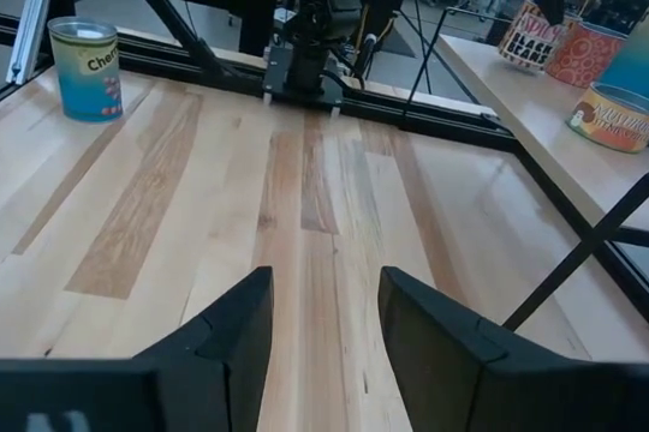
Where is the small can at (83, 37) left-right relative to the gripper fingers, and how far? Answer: left 0.229 m
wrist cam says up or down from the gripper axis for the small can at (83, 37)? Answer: up
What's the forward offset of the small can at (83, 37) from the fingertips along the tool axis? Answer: 0.348 m
